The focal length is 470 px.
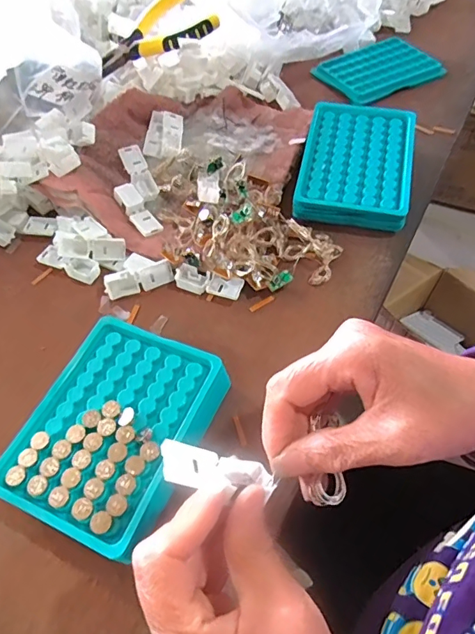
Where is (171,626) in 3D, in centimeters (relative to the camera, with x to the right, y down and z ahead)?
(-2.3, 10.9, 16.2)

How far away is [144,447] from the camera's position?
0.274 metres

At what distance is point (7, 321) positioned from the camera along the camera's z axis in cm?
38.2

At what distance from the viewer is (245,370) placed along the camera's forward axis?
0.341m

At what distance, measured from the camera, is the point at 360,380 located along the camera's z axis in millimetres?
205

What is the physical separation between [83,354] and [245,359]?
4.54 inches

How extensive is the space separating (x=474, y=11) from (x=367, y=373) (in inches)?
26.18

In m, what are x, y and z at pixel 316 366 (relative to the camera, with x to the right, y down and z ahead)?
(0.035, 0.022, 0.209)

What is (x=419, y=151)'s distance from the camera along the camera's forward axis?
0.478 m

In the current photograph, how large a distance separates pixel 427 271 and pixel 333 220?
0.782 m

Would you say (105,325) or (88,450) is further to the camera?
(105,325)

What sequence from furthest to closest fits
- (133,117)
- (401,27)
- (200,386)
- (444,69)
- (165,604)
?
(401,27) → (444,69) → (133,117) → (200,386) → (165,604)

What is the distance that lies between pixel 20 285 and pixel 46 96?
0.560ft

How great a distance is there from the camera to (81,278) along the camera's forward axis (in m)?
0.395

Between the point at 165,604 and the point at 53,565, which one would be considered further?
the point at 53,565

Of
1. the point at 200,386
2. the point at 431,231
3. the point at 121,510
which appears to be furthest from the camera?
the point at 431,231

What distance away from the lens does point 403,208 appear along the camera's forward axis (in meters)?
0.398

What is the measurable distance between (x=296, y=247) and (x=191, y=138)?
164 millimetres

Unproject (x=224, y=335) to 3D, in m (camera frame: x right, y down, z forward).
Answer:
(-0.010, 0.015, 0.361)

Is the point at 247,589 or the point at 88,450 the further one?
the point at 88,450

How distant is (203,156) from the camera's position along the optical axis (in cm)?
45.6

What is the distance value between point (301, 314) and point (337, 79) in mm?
327

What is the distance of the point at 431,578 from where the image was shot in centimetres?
28.8
